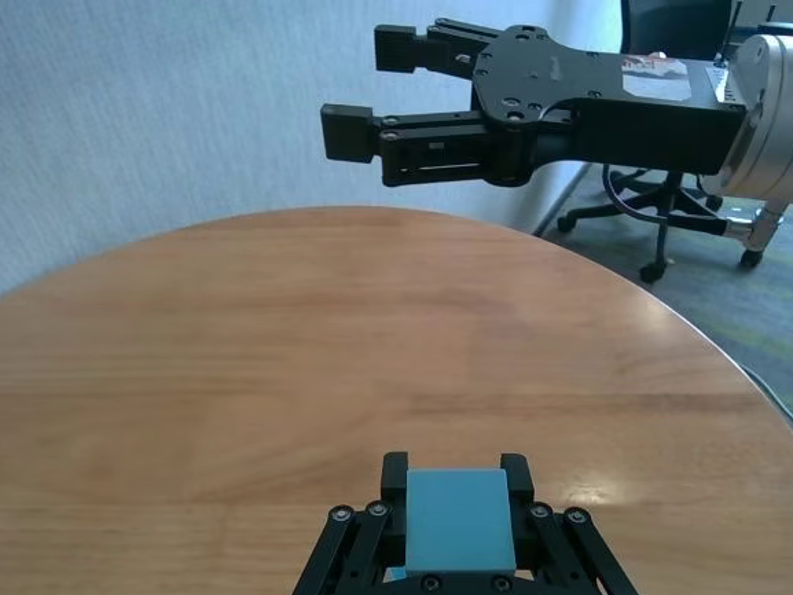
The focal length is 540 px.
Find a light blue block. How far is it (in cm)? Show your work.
Pixel: (459, 532)
Opposite edges: (407, 521), (510, 521)
Span in the image = 510 - 407 = 103 px
Actual span ≈ 2.7 cm
Distance from the camera = focal length * actual span / span in the image = 540 * 2.7 / 103 = 14.2 cm
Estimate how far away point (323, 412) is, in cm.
32.5
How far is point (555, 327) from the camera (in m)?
0.38
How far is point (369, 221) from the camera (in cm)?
48.4
